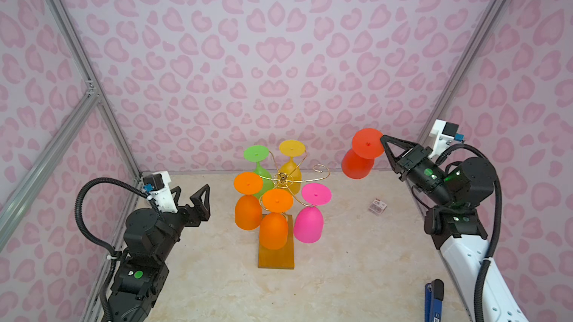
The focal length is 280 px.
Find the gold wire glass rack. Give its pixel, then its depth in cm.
(267, 259), 94.7 cm
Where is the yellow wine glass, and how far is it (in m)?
(289, 174), 0.787 m
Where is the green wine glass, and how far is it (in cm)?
(258, 154), 82.3 cm
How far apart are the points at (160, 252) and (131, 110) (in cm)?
68.6
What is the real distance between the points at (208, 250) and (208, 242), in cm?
3.7
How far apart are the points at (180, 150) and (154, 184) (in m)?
0.637
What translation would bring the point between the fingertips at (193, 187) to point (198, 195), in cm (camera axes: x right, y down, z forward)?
2.9, 2.1, -8.2
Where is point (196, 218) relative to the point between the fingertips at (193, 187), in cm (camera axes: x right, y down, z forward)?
2.1, 7.3, -6.4
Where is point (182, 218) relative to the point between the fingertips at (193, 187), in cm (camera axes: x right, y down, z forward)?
-0.5, 7.1, -8.3
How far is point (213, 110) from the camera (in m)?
1.039
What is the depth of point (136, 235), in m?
0.492
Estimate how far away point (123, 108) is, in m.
1.025
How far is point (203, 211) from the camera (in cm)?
62.5
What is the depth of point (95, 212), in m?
0.977
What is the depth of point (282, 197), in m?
0.700
